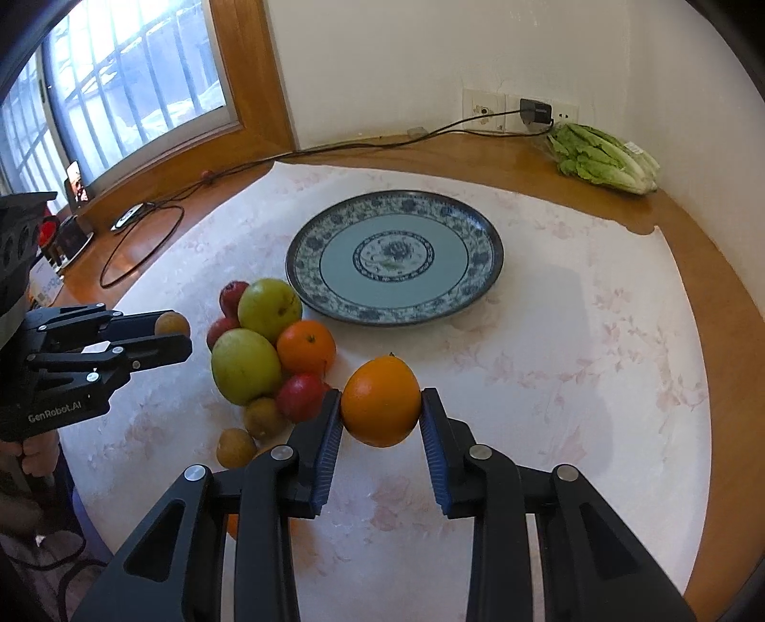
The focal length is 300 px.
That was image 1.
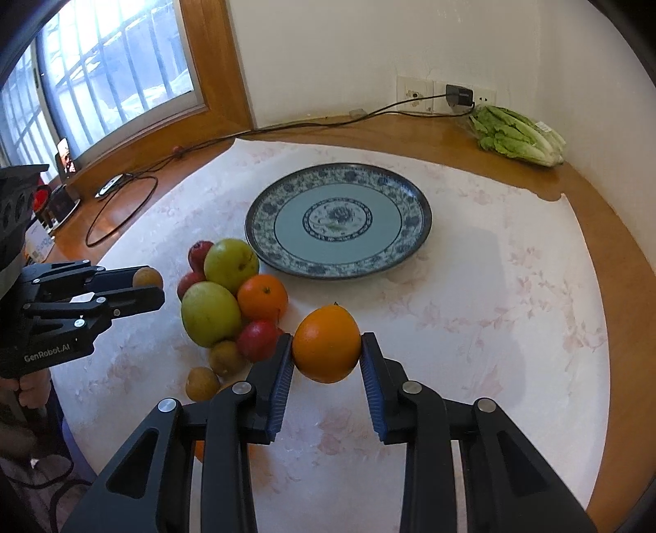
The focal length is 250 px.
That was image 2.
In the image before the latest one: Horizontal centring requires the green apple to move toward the right.
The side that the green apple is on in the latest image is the left.
